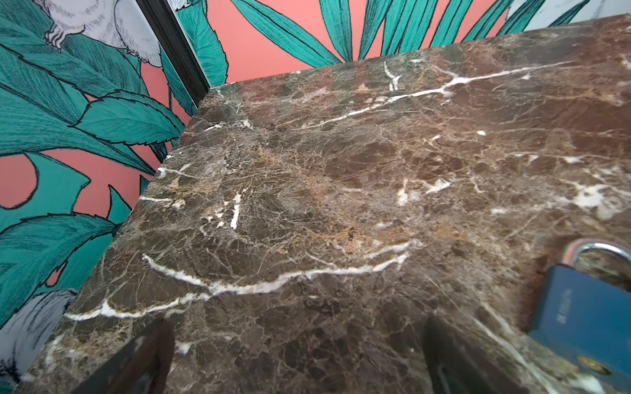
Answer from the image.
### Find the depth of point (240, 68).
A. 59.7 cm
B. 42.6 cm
B

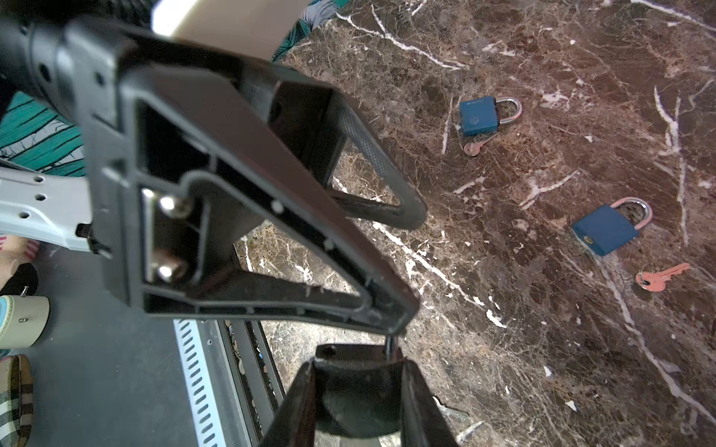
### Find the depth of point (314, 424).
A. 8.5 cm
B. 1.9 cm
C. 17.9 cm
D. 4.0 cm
A

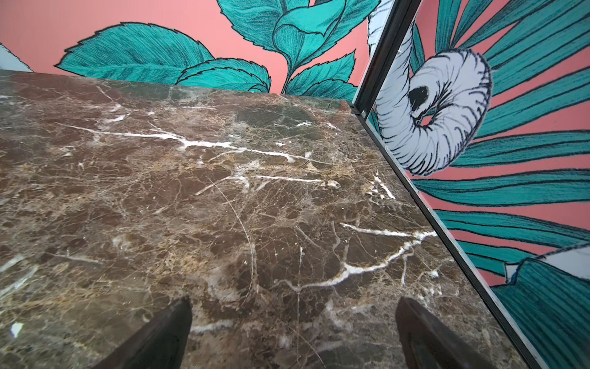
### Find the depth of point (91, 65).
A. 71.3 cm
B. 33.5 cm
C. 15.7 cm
B

